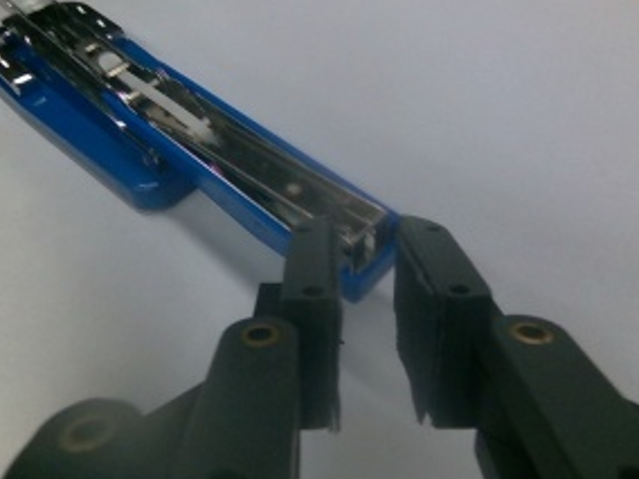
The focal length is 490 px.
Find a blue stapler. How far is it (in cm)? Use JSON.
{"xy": [160, 140], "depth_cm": 15.5}
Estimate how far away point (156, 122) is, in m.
0.157
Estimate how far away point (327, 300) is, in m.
0.075
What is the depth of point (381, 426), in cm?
12.9
